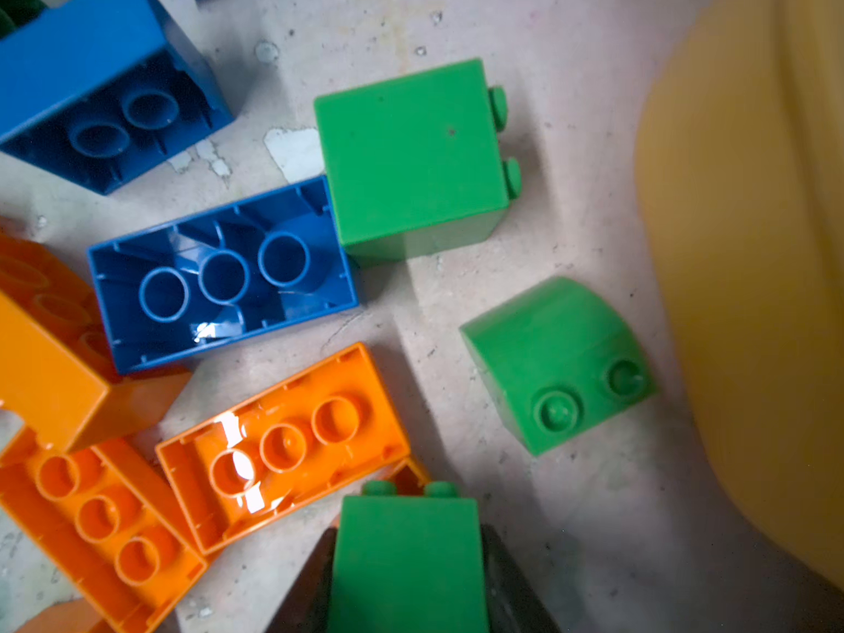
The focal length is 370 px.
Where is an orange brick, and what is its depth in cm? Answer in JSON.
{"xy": [4, 308], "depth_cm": 8.6}
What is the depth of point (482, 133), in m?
0.08
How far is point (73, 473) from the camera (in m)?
0.11
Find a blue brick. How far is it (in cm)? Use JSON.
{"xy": [95, 93], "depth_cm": 9.3}
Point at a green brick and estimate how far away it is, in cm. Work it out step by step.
Position in the image: (420, 177)
Edge pixels: (329, 184), (498, 146)
Size in the image = sqrt((498 - 329)**2 + (184 - 146)**2) = 173 px
Physical size ~ 3.8 cm
Distance = focal length * physical size / size in the image = 370 * 3.8 / 173 = 8.1 cm
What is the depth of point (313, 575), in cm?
7.5
